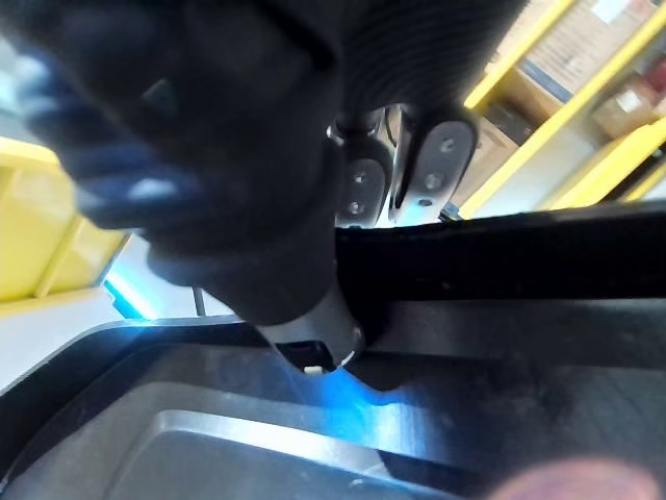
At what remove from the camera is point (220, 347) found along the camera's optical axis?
0.17 meters

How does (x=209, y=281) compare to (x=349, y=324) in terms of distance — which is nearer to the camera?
(x=209, y=281)

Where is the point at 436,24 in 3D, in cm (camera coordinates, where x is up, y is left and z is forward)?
(3.9, -1.8, 5.2)

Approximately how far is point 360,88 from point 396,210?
1.95 inches

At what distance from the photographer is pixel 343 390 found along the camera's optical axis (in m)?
0.12

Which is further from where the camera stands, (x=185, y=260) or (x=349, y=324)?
(x=349, y=324)

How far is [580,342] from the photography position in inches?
3.74

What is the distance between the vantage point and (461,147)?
0.09m

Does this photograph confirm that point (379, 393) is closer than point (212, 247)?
No

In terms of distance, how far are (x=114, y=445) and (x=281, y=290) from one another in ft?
0.64

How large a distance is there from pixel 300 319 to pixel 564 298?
0.281 ft

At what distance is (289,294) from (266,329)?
1.6 cm

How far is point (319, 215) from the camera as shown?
0.06 metres

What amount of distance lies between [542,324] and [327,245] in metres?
0.08

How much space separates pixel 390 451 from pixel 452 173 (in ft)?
0.30

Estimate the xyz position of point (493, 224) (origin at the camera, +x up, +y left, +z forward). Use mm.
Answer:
(11, -48, 91)

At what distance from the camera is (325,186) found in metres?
0.06

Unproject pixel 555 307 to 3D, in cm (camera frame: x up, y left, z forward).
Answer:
(-1.5, -7.4, 10.3)

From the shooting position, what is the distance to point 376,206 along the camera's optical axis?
110 mm

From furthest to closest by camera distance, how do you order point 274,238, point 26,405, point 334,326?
point 26,405, point 334,326, point 274,238

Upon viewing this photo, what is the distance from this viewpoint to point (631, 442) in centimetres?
7.2

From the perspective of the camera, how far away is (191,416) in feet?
0.50

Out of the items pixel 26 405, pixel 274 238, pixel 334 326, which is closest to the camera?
pixel 274 238
